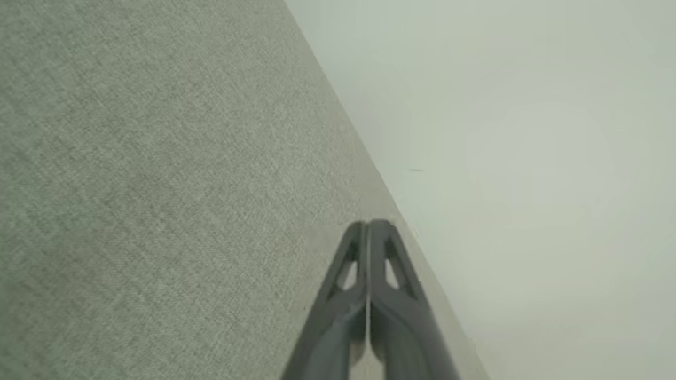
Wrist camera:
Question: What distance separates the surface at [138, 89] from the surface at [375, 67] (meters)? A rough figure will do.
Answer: 0.40 m.

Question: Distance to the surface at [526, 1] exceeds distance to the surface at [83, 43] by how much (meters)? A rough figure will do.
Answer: 0.32 m.

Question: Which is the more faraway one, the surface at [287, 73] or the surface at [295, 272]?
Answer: The surface at [287, 73].

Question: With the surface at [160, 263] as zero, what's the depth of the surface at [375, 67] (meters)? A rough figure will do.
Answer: 0.38 m.

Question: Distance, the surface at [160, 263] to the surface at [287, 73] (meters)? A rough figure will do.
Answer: 0.24 m.

